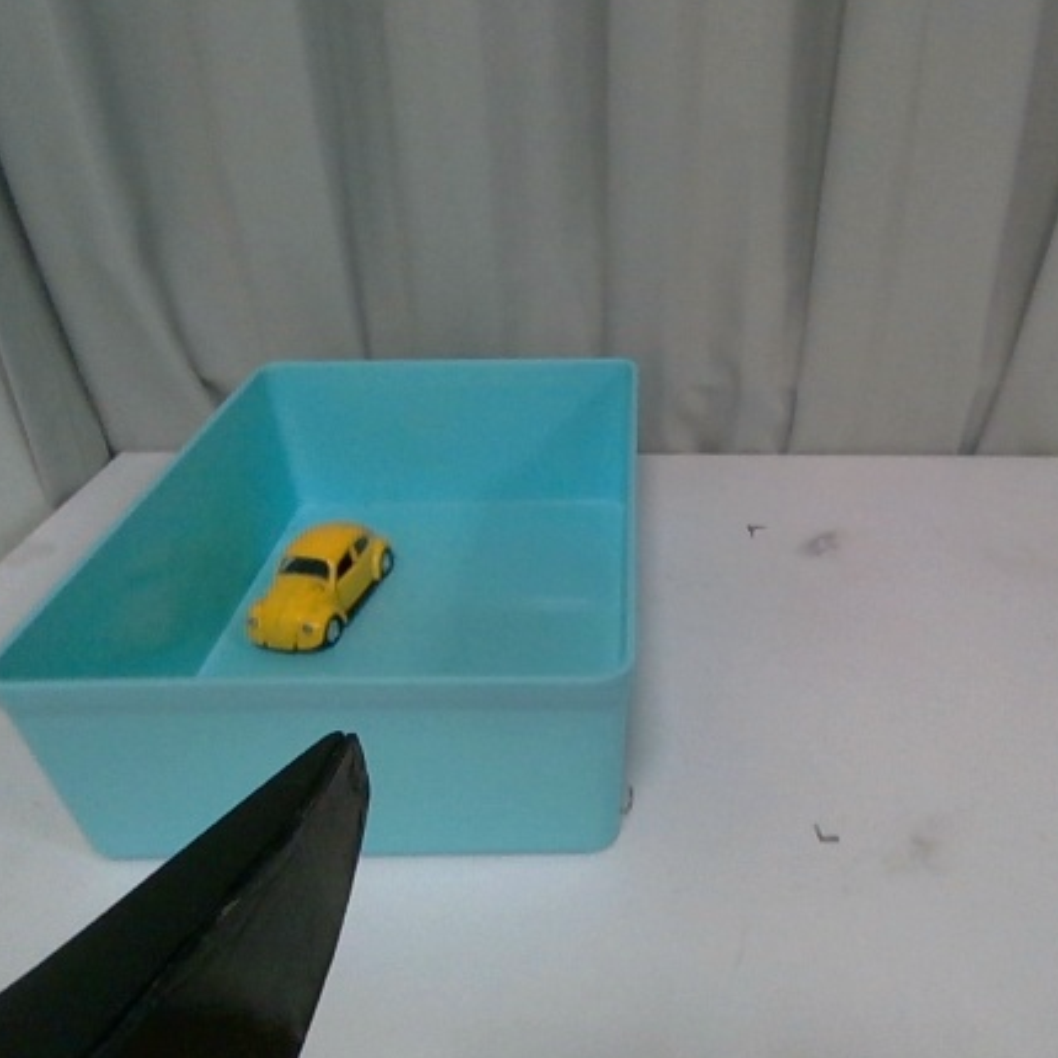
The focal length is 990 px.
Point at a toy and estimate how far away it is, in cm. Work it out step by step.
Location: (318, 586)
Edge pixels: (270, 648), (362, 527)
Size in pixels = sqrt((362 - 270)**2 + (648 - 527)**2) = 152 px
Real size ~ 8.3 cm
Depth = focal length * real size / size in pixels = 990 * 8.3 / 152 = 54.1 cm
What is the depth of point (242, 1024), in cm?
7.7
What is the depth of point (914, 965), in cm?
36.7
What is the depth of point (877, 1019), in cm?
34.9
